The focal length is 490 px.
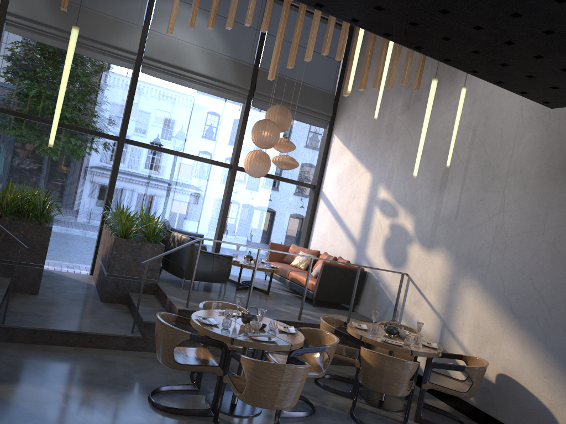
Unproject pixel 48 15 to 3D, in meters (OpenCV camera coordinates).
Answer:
(-3.69, -3.09, 7.70)

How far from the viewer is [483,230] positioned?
603 cm

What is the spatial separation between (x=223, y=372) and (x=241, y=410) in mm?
586

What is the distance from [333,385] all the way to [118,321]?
8.84ft

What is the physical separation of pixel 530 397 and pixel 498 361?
51cm

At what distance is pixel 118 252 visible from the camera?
6701mm

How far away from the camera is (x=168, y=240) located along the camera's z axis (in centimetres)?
795

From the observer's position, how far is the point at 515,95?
5.99 meters

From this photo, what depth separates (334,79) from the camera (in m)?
9.92

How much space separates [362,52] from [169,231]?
505 centimetres

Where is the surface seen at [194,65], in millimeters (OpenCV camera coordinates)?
(-1573, -2592, 8689)

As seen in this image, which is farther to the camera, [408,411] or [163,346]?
[408,411]

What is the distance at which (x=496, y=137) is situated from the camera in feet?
20.1

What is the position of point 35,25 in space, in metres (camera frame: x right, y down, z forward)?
(-3.86, -2.92, 7.65)

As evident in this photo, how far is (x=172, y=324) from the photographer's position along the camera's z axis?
568cm

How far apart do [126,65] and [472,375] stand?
6991mm

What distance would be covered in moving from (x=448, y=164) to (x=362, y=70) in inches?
77.4

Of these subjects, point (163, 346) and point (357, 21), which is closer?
point (357, 21)

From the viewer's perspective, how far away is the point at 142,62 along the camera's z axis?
8366 mm

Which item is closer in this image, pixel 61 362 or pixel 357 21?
pixel 357 21

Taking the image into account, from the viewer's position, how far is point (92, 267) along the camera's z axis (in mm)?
8299

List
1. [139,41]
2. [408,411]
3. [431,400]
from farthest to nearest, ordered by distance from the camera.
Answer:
[139,41] > [431,400] > [408,411]

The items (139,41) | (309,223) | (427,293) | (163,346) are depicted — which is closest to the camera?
(163,346)
